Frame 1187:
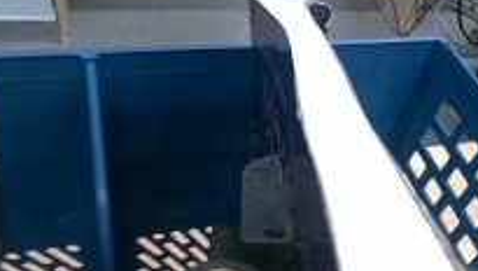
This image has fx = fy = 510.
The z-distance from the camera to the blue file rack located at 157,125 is 9.3 in.
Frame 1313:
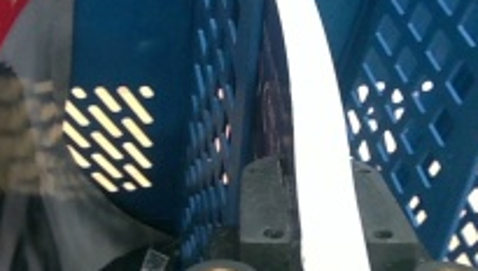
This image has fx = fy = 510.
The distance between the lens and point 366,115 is 9.7 in.
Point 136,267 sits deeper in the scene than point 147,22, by 3.1 in.
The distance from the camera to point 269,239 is 3.0 in.
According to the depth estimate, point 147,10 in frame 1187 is 67.5 in from the camera.
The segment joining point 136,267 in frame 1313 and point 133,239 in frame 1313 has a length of 0.7 in.
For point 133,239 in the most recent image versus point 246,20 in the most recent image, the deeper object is point 133,239 in the most recent image.
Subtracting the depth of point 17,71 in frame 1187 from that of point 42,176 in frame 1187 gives 1.7 in.
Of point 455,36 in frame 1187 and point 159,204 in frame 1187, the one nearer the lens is point 159,204 in frame 1187.
